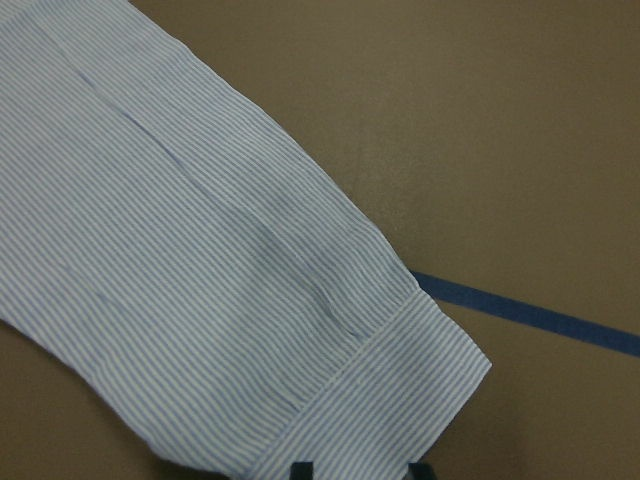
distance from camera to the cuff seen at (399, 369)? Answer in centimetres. About 18.5 cm.
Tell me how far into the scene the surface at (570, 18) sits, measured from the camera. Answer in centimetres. About 28.6 cm.
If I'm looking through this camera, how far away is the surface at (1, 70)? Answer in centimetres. It's about 22.9 cm away.
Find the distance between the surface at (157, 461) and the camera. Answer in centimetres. Approximately 16.6 cm.
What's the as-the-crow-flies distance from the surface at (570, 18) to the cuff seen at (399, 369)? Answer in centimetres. I'd say 24.7 cm.
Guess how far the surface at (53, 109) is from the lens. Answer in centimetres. Close to 22.2 cm.
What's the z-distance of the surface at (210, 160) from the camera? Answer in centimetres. 21.5 cm from the camera.
